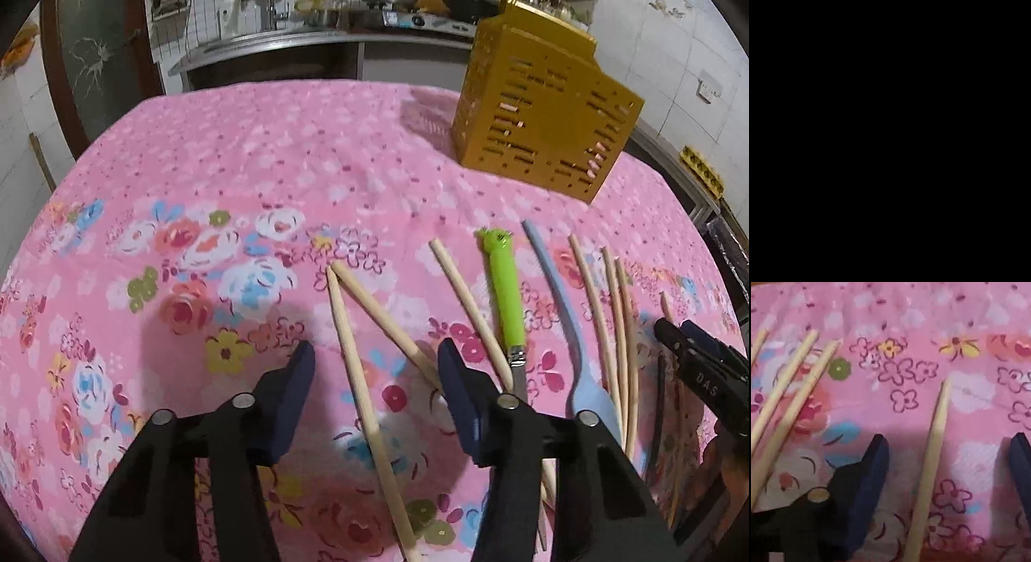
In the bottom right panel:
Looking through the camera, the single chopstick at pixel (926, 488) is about 0.118 m away.
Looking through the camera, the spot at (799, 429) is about 0.143 m away.
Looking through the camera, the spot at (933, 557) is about 0.106 m away.
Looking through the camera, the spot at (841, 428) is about 0.140 m away.
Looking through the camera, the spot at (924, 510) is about 0.114 m away.
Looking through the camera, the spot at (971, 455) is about 0.123 m away.
